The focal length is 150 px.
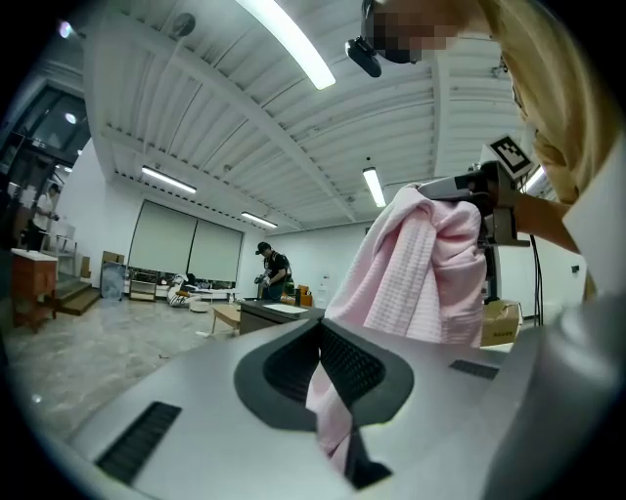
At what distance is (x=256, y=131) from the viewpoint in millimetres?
1628

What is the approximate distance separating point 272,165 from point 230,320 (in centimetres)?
249.6

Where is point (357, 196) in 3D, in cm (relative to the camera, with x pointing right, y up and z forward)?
(90.7, 116.6, 314.5)

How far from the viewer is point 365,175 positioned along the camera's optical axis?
198.6cm

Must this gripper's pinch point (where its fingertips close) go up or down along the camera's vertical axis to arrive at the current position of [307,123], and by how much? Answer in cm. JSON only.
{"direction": "up", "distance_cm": 164.1}

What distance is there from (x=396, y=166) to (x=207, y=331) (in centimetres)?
415.5

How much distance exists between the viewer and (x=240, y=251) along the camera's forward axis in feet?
16.828

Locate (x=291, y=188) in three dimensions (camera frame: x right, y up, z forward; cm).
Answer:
(-53.5, 128.9, 302.3)

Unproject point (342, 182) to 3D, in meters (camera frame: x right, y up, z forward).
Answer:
(0.502, 1.295, 2.699)

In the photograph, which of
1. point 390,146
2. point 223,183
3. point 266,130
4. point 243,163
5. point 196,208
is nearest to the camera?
point 266,130

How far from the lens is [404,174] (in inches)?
88.30

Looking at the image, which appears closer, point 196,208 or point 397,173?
point 397,173

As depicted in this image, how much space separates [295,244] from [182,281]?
369.6 centimetres

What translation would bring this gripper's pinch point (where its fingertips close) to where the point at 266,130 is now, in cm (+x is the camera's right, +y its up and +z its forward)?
(-61.0, 147.5, 133.0)

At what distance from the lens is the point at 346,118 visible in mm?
1431

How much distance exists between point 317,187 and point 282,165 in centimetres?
86.7

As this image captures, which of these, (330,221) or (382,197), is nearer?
(382,197)

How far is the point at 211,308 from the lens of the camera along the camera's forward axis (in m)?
3.006

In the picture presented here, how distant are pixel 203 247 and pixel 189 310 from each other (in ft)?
7.022

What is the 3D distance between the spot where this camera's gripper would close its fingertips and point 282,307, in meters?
1.412

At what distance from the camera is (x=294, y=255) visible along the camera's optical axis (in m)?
5.002

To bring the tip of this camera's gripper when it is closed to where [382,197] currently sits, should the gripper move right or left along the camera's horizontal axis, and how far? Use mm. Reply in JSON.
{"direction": "right", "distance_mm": 1205}

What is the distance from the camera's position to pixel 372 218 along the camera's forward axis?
12.538ft

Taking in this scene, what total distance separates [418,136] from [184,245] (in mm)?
5888

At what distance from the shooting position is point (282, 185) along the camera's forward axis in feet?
9.545

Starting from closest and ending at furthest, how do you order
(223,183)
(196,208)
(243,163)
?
(243,163), (223,183), (196,208)

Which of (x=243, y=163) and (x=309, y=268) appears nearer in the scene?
(x=243, y=163)
